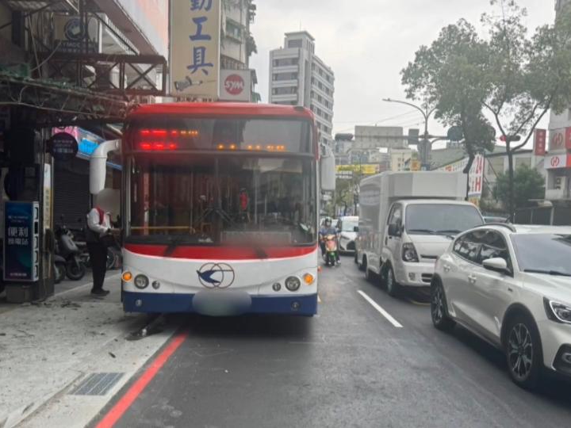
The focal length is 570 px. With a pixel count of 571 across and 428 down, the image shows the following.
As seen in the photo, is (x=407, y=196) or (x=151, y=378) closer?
(x=151, y=378)

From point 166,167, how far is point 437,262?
4.48 meters

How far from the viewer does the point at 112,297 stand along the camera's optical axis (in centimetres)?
1055

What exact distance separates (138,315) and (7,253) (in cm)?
254

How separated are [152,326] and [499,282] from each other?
15.4 ft

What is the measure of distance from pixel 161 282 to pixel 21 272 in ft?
11.9

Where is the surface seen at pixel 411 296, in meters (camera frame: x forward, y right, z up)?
(12.59, 2.78, -1.81)

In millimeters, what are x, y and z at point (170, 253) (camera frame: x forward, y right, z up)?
(7197, -1475, -501)

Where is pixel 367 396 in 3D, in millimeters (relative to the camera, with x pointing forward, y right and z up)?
(5474, 785, -1753)

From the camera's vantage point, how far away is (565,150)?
143ft

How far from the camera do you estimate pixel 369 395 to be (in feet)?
18.1

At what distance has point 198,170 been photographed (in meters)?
7.39

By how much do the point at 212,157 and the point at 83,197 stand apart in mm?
16178

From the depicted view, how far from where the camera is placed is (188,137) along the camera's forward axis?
289 inches

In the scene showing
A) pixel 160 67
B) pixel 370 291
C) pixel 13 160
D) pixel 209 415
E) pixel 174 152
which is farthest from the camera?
pixel 160 67

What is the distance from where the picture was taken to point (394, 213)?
42.0 ft

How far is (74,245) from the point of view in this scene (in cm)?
1304

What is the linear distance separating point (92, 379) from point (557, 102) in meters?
24.0

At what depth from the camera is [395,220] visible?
12550mm

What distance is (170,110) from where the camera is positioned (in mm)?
7364

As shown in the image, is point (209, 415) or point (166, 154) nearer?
point (209, 415)

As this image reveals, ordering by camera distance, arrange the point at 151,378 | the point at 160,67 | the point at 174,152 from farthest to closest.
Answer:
the point at 160,67, the point at 174,152, the point at 151,378

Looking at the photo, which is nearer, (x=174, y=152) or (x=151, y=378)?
(x=151, y=378)
